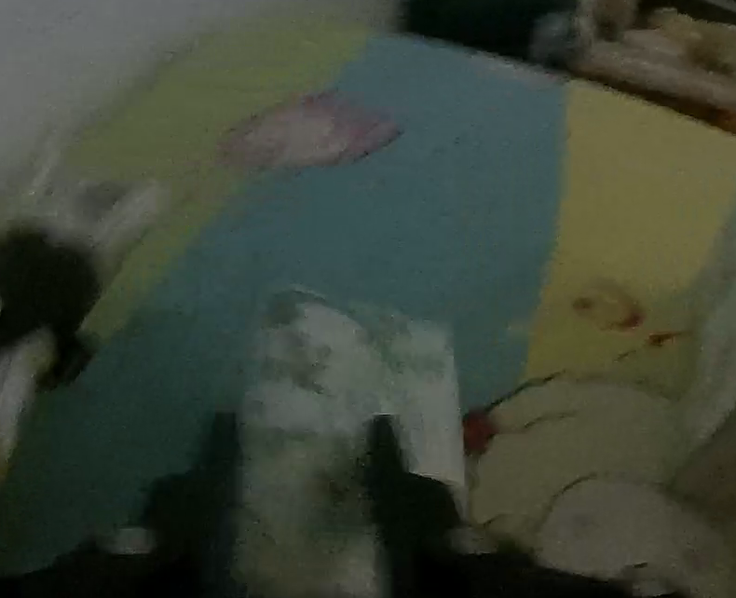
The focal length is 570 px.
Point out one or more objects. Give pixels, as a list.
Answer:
- tissue pack (347, 361)

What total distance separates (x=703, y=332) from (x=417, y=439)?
10.3 centimetres

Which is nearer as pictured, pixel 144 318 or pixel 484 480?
pixel 484 480

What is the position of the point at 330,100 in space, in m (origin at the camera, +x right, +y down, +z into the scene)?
(-0.018, -0.103, 0.285)

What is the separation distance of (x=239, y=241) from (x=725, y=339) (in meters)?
0.168

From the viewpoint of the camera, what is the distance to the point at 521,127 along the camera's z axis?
0.271 meters

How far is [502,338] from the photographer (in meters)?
0.183

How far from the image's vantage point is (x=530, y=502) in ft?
0.473

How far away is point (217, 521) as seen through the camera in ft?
0.273

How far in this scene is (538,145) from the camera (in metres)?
0.260

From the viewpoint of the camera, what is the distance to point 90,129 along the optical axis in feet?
0.891

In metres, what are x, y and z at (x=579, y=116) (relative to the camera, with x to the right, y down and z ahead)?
(0.115, -0.096, 0.283)

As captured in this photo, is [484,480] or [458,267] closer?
[484,480]

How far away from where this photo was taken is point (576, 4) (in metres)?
0.750

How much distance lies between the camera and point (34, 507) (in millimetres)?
134

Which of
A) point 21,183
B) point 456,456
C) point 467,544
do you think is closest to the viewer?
point 467,544

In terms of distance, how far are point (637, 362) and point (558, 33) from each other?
731mm

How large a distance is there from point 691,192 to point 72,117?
1.085ft
